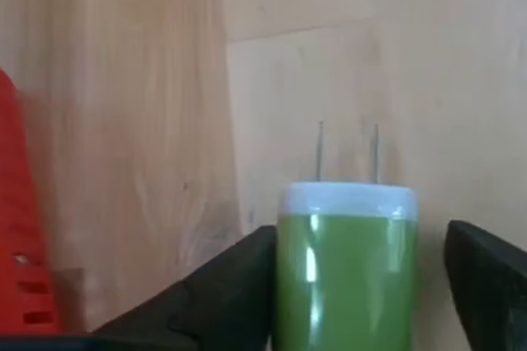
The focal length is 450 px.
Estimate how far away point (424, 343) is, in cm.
10.7
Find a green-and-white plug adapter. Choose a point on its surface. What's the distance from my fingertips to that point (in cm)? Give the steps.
Where the fingertips would meet: at (367, 244), depth: about 11.0 cm
Green-and-white plug adapter: at (347, 274), depth: about 8.4 cm
Forward = object depth - fingertip depth = 8.4 - 11.0 = -2.6 cm
Right of the fingertips: about -0.6 cm
Down from the fingertips: about 0.1 cm
Total distance = sqrt(forward^2 + right^2 + down^2) = sqrt((-2.6)^2 + (-0.6)^2 + 0.1^2) = 2.7 cm
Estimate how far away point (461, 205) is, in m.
0.113
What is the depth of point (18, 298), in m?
0.096
